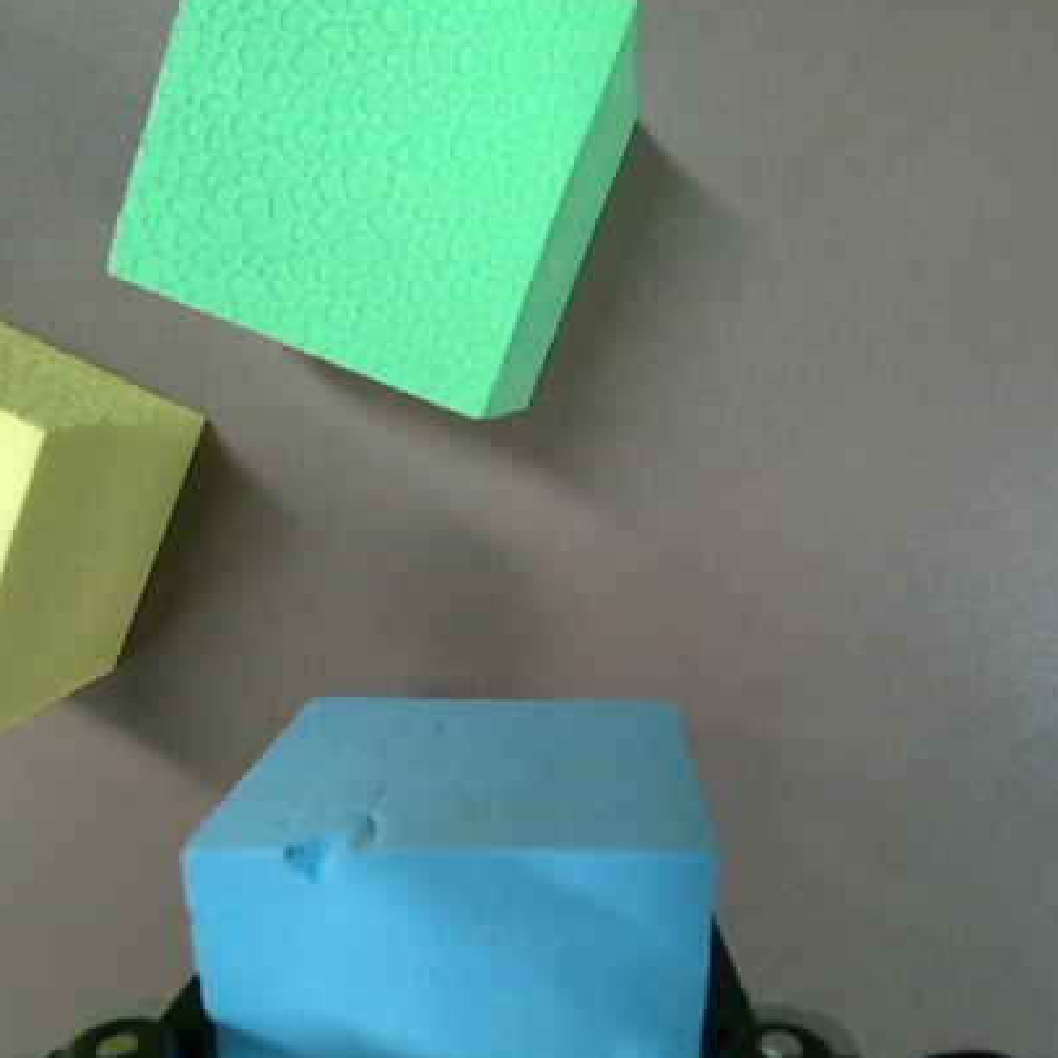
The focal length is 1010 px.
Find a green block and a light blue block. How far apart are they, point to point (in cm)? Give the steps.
Green block: at (380, 157), depth ≈ 14.0 cm
Light blue block: at (448, 898), depth ≈ 11.1 cm
Difference in the image plane ≈ 9.6 cm
Depth difference = 14.0 - 11.1 = 2.9 cm
Distance = √(difference in the image plane² + depth difference²) = √(9.6² + 2.9²) = 10.0 cm
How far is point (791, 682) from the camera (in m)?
0.213
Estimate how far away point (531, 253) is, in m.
0.141
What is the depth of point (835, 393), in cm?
20.0
